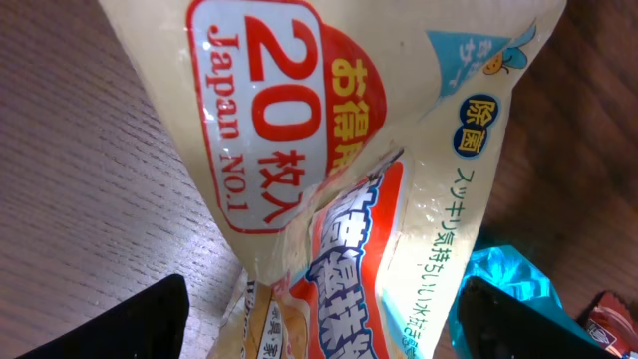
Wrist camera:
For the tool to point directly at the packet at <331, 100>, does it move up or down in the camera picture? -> up
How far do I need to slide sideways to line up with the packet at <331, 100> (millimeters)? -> right: 3 mm
